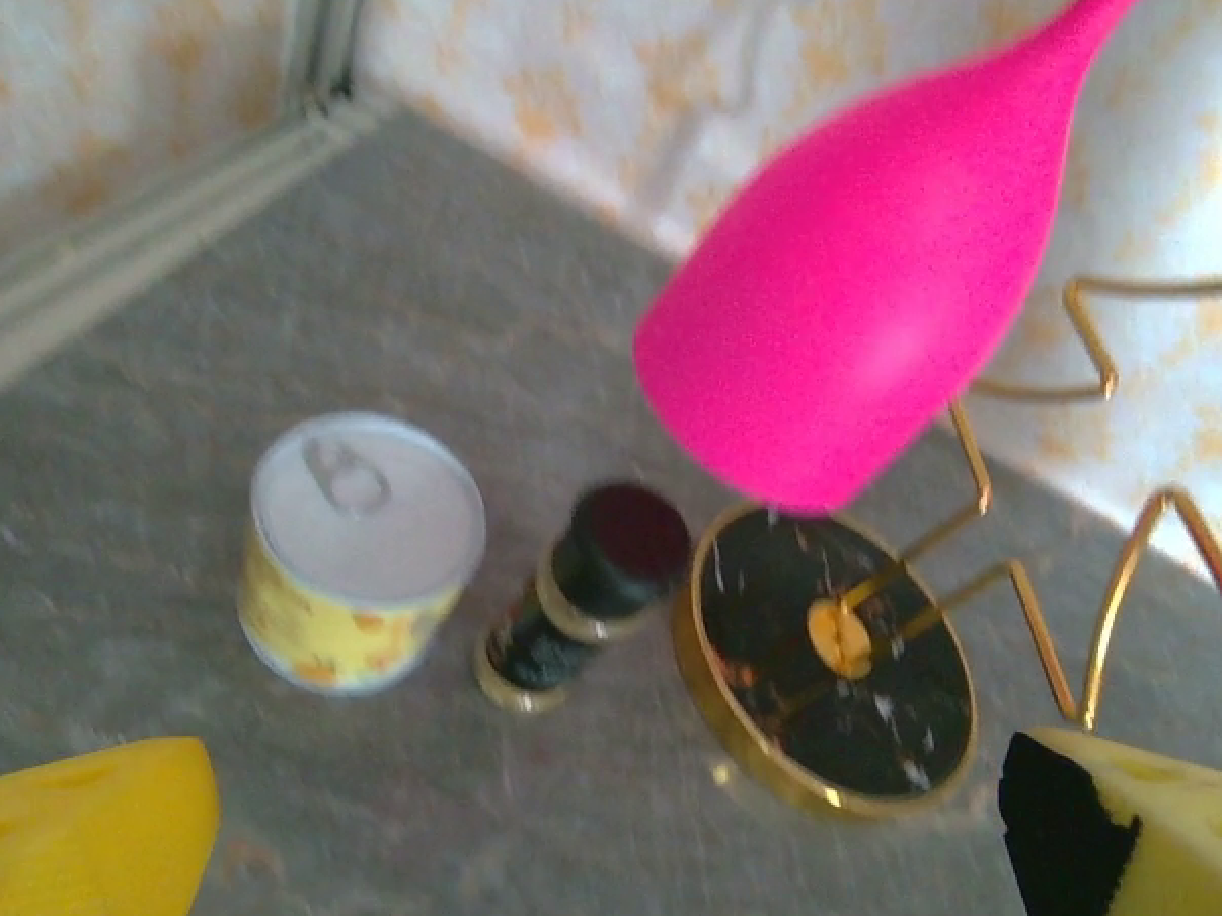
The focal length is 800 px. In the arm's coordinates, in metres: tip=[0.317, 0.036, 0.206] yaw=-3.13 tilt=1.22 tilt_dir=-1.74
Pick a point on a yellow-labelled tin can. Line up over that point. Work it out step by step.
Yellow-labelled tin can: pixel (361, 550)
Going straight down, the gripper lands: below the picture
Error right in the picture ≈ -0.022 m
Error up in the picture ≈ 0.112 m
Picture right, in the arm's axes = (cos(yaw), sin(yaw)) = (cos(-3.13), sin(-3.13)) = (-1.000, -0.012)
Picture up, in the arm's axes = (-sin(yaw), cos(yaw)) = (0.012, -1.000)
Move = error right × picture right + error up × picture up = -0.022 × (-1.000, -0.012) + 0.112 × (0.012, -1.000) = (0.023, -0.112) m
Goal = tip + move = (0.317, 0.036) + (0.023, -0.112) = (0.340, -0.076) m
Length of the move = √(0.023² + (-0.112)²) = 0.114 m
Already lined up (within 0.02 m)? 0.114 ≥ 0.02, so no
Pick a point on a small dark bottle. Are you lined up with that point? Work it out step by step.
Small dark bottle: pixel (574, 598)
Going straight down, the gripper lands: below the picture
Error right in the picture ≈ 0.041 m
Error up in the picture ≈ 0.099 m
Picture right, in the arm's axes = (cos(yaw), sin(yaw)) = (cos(-3.13), sin(-3.13)) = (-1.000, -0.012)
Picture up, in the arm's axes = (-sin(yaw), cos(yaw)) = (0.012, -1.000)
Move = error right × picture right + error up × picture up = 0.041 × (-1.000, -0.012) + 0.099 × (0.012, -1.000) = (-0.040, -0.099) m
Goal = tip + move = (0.317, 0.036) + (-0.040, -0.099) = (0.277, -0.063) m
Length of the move = √((-0.040)² + (-0.099)²) = 0.107 m
Lined up (within 0.02 m)? 0.107 ≥ 0.02, so no
